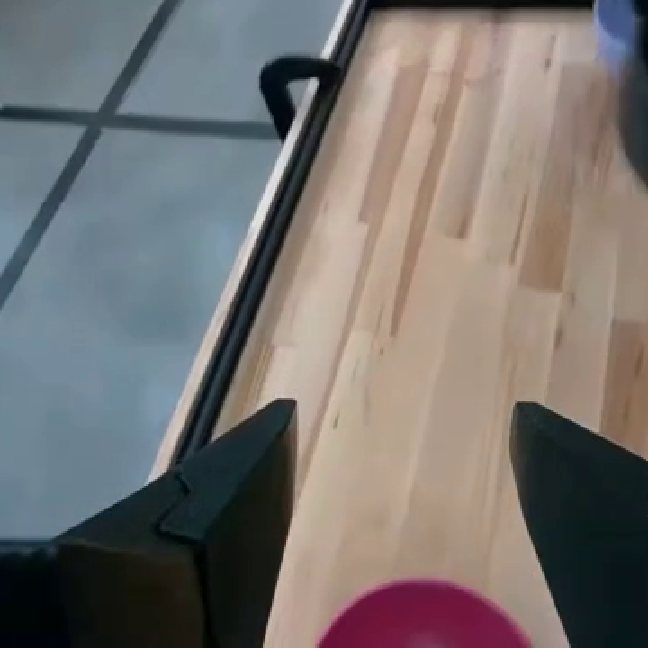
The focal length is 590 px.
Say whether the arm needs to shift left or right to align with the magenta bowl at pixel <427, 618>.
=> right
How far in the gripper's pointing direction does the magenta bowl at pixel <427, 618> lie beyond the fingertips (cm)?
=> 19.0 centimeters
